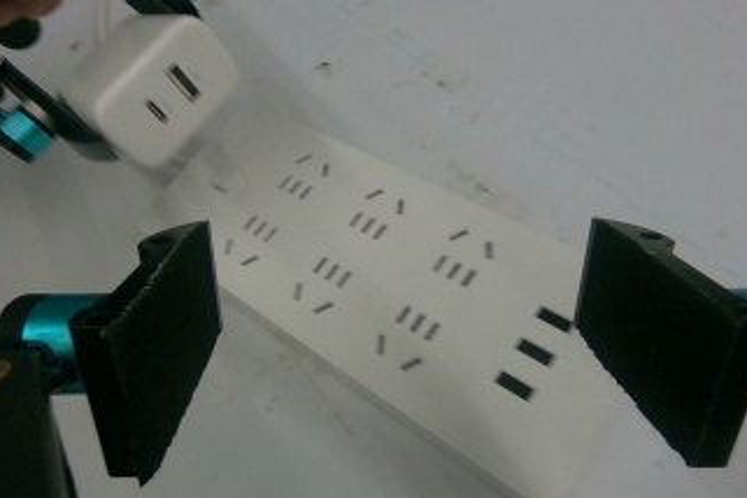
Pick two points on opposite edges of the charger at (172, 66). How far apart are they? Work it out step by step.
True size ≈ 5.7 cm
Edge pixels: (102, 136), (211, 28)
Size in pixels = sqrt((211 - 102)^2 + (136 - 28)^2) = 153 px
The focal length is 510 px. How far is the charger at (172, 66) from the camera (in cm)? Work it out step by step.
Distance from the camera = focal length * true size / size in pixels = 510 * 5.7 / 153 = 19.0 cm
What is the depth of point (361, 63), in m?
0.300
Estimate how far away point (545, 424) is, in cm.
16.2
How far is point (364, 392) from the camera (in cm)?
21.0
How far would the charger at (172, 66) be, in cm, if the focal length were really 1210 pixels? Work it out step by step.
Distance from the camera = focal length * true size / size in pixels = 1210 * 5.7 / 153 = 45.1 cm
